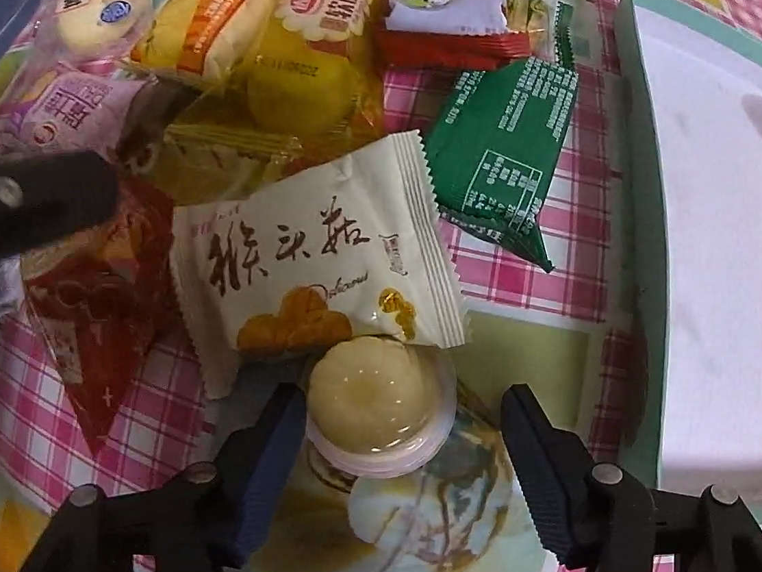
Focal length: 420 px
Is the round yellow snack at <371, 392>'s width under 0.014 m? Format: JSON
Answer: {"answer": false}
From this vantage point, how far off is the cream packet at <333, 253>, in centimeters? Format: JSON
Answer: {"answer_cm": 11.4}
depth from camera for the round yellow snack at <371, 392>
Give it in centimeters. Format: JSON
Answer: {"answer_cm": 9.1}
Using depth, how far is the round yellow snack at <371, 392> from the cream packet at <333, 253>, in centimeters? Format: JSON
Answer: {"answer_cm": 4.1}
